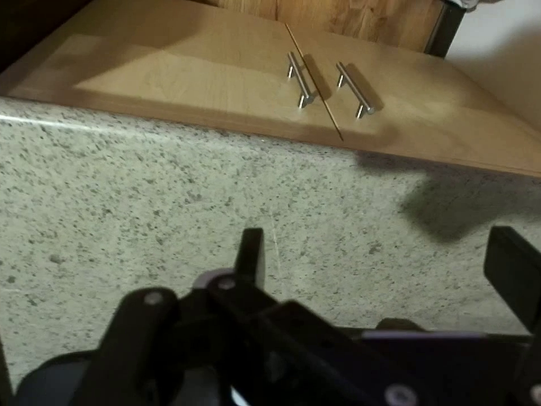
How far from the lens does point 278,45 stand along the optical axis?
0.870 meters

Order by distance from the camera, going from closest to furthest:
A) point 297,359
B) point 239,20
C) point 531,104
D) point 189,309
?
point 297,359, point 189,309, point 531,104, point 239,20

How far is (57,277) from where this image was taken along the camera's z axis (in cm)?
47.1

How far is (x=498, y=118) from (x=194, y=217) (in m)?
0.664

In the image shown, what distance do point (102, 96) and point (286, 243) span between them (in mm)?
268

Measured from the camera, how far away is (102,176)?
402 millimetres

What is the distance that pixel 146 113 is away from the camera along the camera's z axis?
1.558ft

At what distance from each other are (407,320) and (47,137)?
0.495 meters

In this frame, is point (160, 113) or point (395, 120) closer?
point (160, 113)

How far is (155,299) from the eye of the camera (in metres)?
0.108

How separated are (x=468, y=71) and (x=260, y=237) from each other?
110.6 centimetres

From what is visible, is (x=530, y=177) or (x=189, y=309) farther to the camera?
(x=530, y=177)

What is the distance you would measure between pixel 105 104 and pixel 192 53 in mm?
267

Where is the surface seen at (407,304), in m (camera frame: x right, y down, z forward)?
(0.191, 0.141, 0.564)

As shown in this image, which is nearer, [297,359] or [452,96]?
[297,359]

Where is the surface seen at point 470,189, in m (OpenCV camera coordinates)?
(0.228, -0.016, 0.455)

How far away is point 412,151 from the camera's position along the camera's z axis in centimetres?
55.2

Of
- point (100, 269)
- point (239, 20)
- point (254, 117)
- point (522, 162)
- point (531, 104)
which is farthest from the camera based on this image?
point (239, 20)

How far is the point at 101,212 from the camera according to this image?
0.426 meters

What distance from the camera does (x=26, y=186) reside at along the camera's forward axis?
40.1 cm

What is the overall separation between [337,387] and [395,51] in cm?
115.4

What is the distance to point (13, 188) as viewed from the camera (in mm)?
401

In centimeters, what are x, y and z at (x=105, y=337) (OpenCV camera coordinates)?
(-3.7, 3.0, 9.6)
